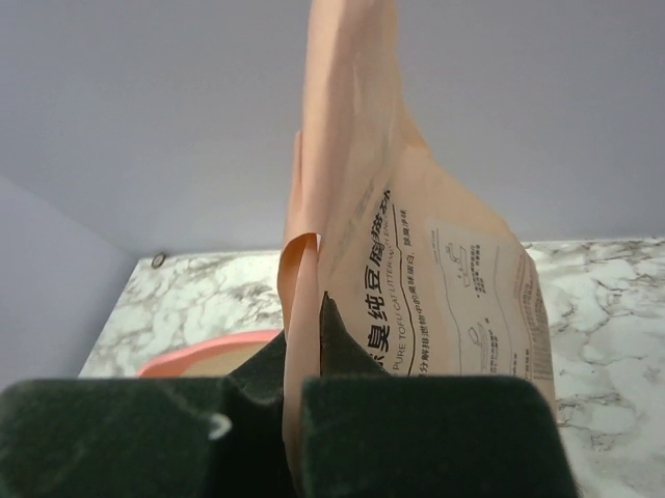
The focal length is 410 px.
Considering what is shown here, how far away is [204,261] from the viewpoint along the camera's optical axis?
84.9 centimetres

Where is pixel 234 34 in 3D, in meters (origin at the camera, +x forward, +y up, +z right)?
(0.390, 0.209, -0.097)

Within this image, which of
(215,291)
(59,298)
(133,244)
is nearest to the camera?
(215,291)

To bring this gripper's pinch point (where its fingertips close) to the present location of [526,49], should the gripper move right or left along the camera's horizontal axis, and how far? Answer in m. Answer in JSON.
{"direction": "right", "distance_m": 0.163}

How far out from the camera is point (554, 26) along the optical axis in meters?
0.311

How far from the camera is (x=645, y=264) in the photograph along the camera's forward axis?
457 millimetres

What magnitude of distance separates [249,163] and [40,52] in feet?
0.886

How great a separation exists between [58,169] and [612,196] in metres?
0.845

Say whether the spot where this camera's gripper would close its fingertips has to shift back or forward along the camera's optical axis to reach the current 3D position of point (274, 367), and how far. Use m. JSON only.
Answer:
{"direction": "back", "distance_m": 0.065}

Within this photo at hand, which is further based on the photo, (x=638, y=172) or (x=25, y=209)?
(x=25, y=209)

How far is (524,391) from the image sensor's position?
0.034 m

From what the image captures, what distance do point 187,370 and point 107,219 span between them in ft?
1.456

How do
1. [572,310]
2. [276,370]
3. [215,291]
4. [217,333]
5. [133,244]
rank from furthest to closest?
[133,244] → [215,291] → [217,333] → [572,310] → [276,370]

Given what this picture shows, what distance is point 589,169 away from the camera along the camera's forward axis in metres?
0.419

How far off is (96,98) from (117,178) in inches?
7.62

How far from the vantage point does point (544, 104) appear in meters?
0.370

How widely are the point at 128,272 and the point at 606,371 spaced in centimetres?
96.6

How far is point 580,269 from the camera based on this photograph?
0.487 m

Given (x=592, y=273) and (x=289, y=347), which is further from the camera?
(x=592, y=273)

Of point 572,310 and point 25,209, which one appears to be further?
point 25,209

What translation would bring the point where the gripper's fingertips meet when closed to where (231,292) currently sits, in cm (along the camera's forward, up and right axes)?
(60.9, -5.6, -18.7)

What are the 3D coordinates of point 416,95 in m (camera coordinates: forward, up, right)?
(0.399, 0.153, 0.079)

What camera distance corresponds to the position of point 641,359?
411 mm

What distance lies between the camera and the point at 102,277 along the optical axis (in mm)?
929

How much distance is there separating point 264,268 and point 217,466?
724mm

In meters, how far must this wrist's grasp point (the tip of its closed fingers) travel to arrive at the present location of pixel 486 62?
0.304

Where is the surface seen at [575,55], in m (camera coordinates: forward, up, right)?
(0.326, 0.158, 0.194)
